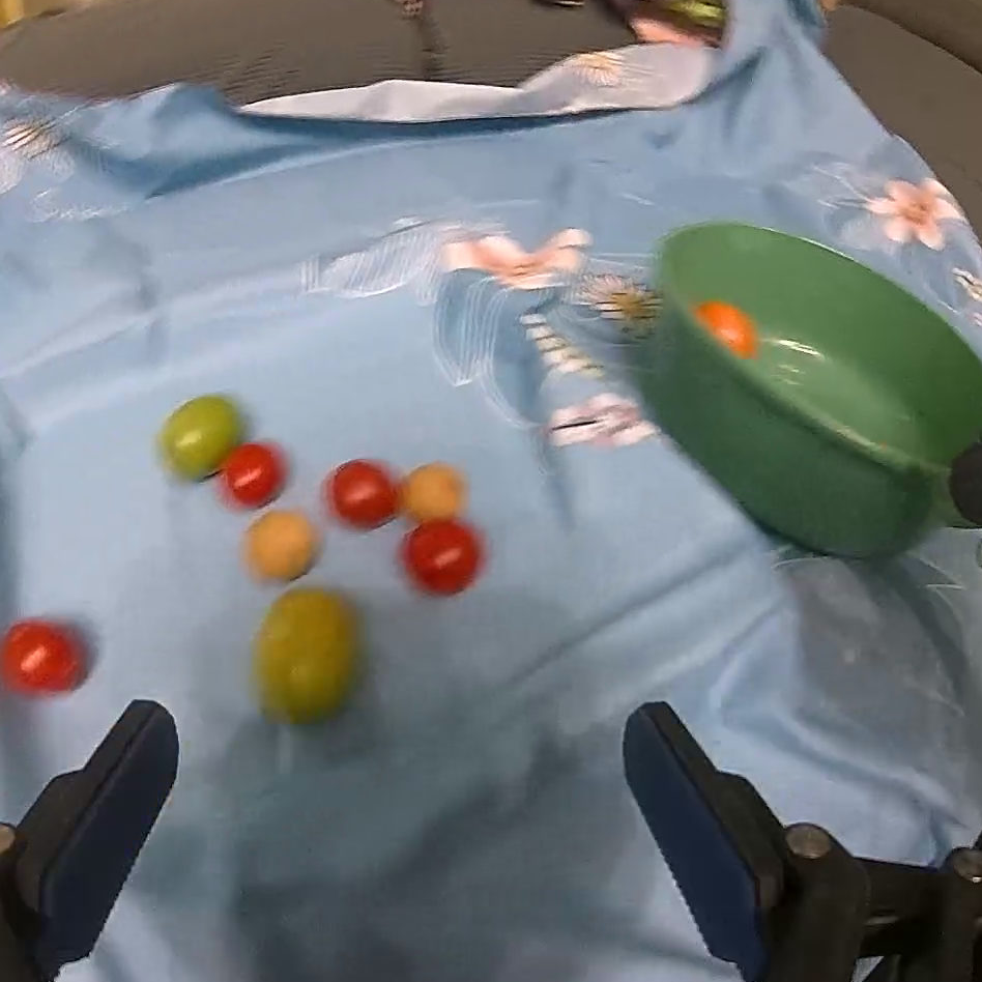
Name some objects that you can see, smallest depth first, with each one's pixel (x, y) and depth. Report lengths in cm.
green round fruit: [307, 651]; 18.8 cm
red cherry tomato: [442, 557]; 22.1 cm
small orange-yellow fruit: [281, 545]; 22.7 cm
small orange-yellow fruit: [431, 491]; 23.9 cm
red cherry tomato: [360, 493]; 24.2 cm
red cherry tomato: [252, 474]; 24.8 cm
green round fruit: [197, 437]; 25.3 cm
orange cherry tomato: [729, 324]; 28.8 cm

